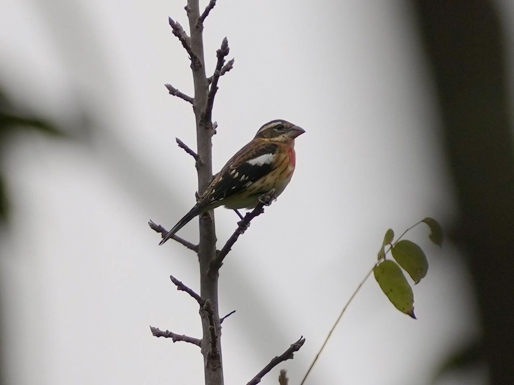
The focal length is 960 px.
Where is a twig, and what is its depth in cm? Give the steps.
Pixel: (214, 80)
Endpoints: (204, 124), (225, 37)
Size in the image = sqrt((225 - 204)**2 + (124 - 37)**2) = 89 px
True size ~ 8.2 cm
Distance = focal length * true size / size in the image = 960 * 8.2 / 89 = 88.4 cm
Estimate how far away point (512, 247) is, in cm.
45.2
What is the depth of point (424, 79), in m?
0.454
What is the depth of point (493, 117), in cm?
45.1
